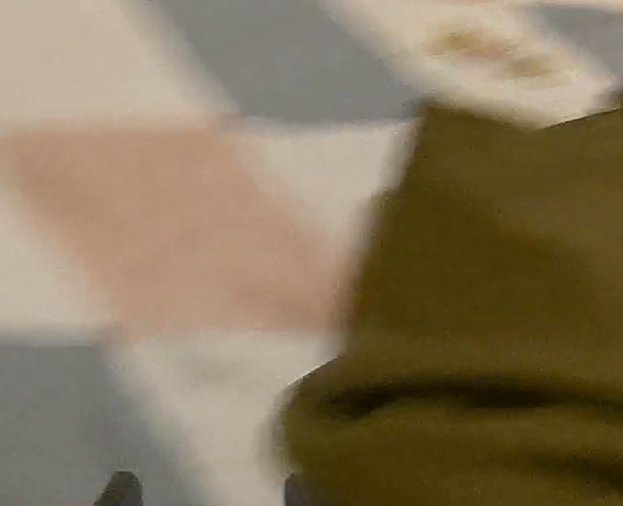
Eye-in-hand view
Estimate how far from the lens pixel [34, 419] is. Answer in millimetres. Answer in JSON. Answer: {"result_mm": 278}
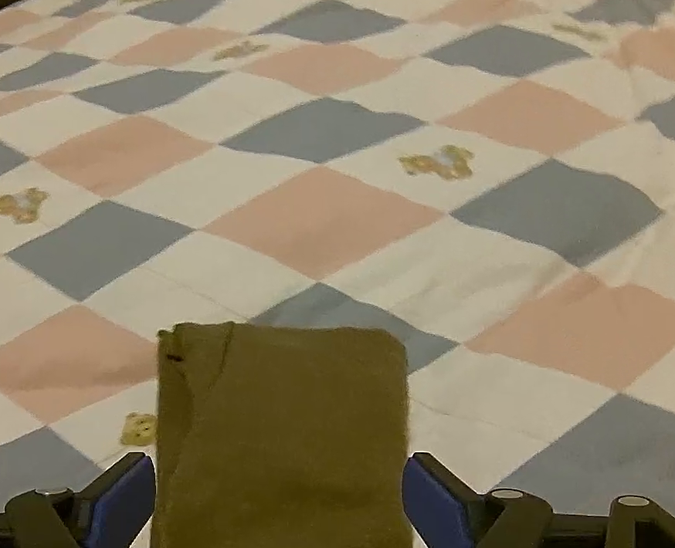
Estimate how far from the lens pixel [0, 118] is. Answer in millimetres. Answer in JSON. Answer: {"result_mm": 683}
